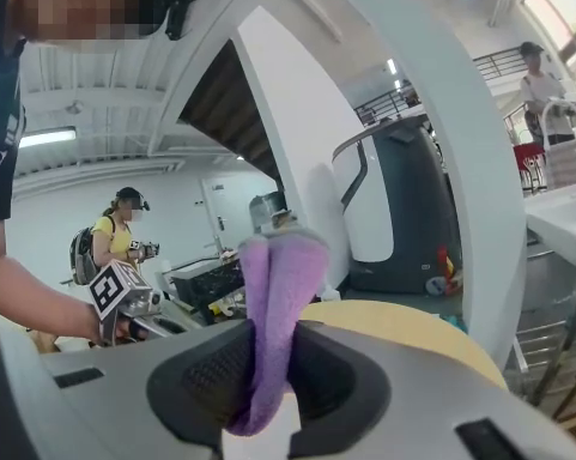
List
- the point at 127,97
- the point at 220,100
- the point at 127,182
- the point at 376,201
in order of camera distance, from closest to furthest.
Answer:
the point at 376,201 → the point at 127,97 → the point at 220,100 → the point at 127,182

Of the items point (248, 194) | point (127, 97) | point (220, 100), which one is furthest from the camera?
point (248, 194)

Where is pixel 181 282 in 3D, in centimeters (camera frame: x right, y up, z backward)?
(-49.5, -24.7, -74.4)

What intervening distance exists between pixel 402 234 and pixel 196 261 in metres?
1.52

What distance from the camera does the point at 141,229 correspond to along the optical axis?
8.286 ft

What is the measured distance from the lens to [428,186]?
0.83 metres

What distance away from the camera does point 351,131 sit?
245.1 centimetres

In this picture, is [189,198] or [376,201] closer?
[376,201]

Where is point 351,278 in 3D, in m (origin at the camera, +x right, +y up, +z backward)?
(0.465, -0.350, -1.277)

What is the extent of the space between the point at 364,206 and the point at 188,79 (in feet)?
6.62

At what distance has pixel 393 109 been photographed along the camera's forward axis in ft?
15.24

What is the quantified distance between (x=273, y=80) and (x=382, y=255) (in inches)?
56.89

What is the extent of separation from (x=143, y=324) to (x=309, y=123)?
1.63 metres

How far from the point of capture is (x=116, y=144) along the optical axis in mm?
1938

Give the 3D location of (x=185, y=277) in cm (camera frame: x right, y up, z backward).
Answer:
(-48.6, -22.8, -76.3)

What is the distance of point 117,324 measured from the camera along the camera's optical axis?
0.525ft

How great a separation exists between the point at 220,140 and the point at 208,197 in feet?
4.93

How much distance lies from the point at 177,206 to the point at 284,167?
112.83 inches

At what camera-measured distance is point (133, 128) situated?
72.00 inches

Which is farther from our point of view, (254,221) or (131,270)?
(254,221)

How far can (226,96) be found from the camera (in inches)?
71.49

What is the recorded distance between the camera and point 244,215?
164.92 inches

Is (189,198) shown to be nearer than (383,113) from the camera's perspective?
Yes
